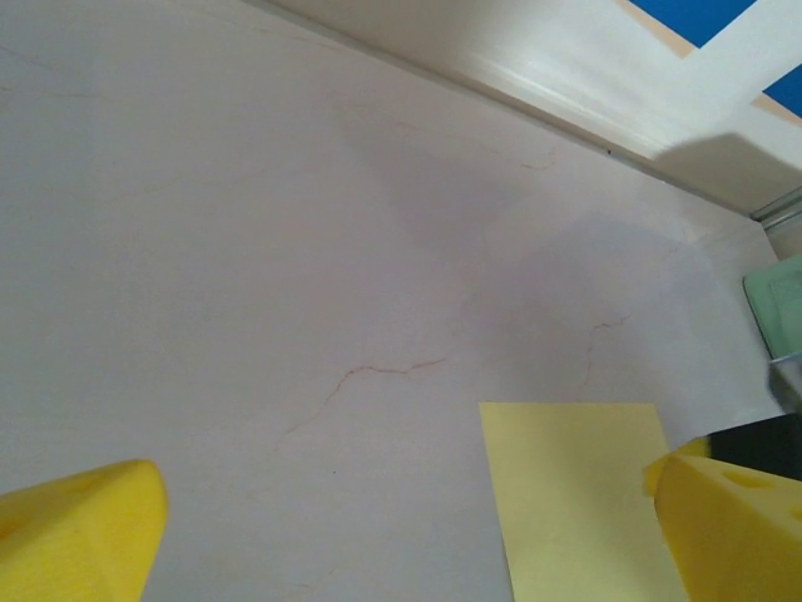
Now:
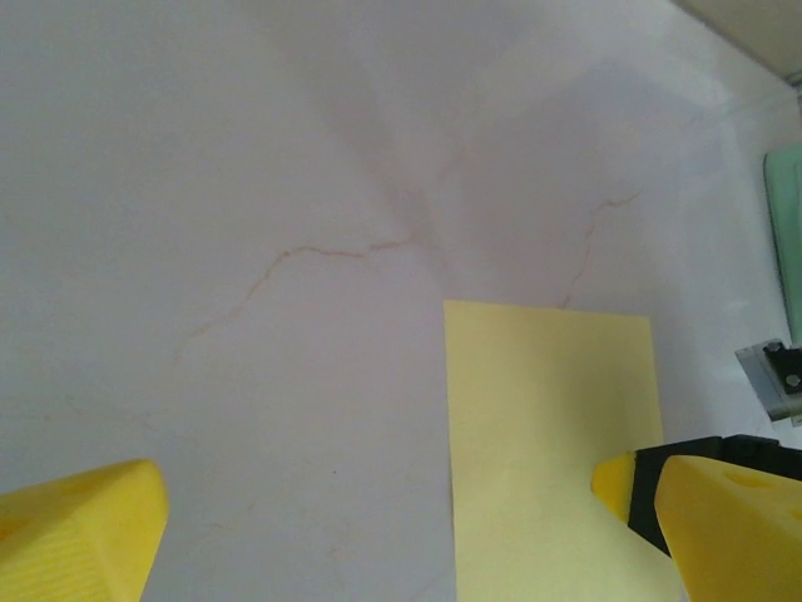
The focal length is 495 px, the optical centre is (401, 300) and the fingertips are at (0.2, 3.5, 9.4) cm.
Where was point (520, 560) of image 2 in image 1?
out of view
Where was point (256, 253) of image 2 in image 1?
[329, 372]
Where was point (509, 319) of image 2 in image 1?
[535, 413]
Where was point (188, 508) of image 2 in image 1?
[283, 569]
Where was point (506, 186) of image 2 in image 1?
[516, 314]
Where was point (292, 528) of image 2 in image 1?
[365, 593]
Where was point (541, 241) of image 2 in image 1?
[550, 356]
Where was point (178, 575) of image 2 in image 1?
out of view
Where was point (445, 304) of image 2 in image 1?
[480, 405]
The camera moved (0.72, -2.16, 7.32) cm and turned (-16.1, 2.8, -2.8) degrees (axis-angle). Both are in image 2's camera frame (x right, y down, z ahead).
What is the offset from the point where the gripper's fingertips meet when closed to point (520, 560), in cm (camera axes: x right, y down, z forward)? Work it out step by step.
In image 1: out of view, so can't triangulate
Depth ≈ 26.3 cm
Right of the camera ≈ 6.4 cm
Down from the camera ≈ 14.0 cm
From the fingertips = (right, down, depth) - fingertips = (6.4, 14.0, 26.3) - (0.2, 3.5, 9.4) = (6.2, 10.5, 16.9) cm
Between the fingers? no
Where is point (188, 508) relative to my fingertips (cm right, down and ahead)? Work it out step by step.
In image 1: (283, 569)
Lens distortion: small
Corrected for the turn = (283, 569) rotated by (16.1, -2.8, 2.8) degrees = (261, 405)
Shift in y = 405 - 508 = -103 px
Pixels from centre = 405 - 300 = 105 px
Depth = (focal length × move down - pixels from centre × move ahead) / shift = (495 × (-2.16) - 105 × 7.32) / (-103) = (-1069.2 - 768.6) / (-103) = -1837.8 / (-103) = 17.8 cm
Right of the camera = (x - centre x) × depth / focal length = (188 - 401) × 17.8 / 495 = -7.7 cm
Down from the camera = (y - centre y) × depth / focal length = (508 - 300) × 17.8 / 495 = 7.5 cm
From the fingertips = (right, down, depth) - fingertips = (-7.7, 7.5, 17.8) - (0.2, 3.5, 9.4) = (-7.9, 4.0, 8.4) cm
Between the fingers? no
